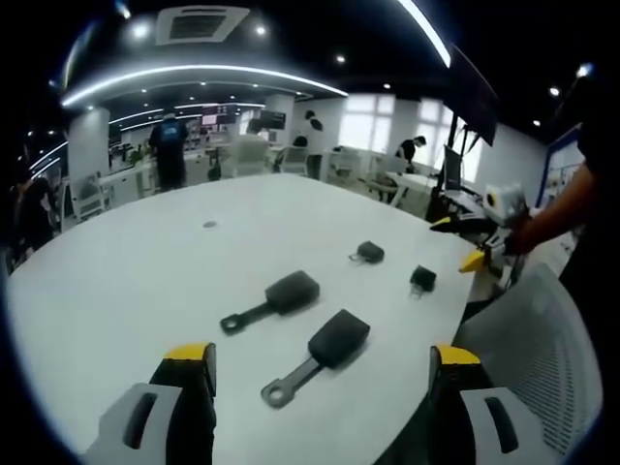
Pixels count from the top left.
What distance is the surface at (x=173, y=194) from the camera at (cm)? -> 72.4 centimeters
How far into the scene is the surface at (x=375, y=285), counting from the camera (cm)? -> 36.7 centimeters
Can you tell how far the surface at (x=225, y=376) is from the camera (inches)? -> 7.2 inches
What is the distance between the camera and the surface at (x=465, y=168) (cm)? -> 297.9 centimeters
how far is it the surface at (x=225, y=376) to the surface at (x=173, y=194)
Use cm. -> 85.8 centimeters
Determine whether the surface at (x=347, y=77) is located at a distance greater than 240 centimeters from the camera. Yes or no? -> yes
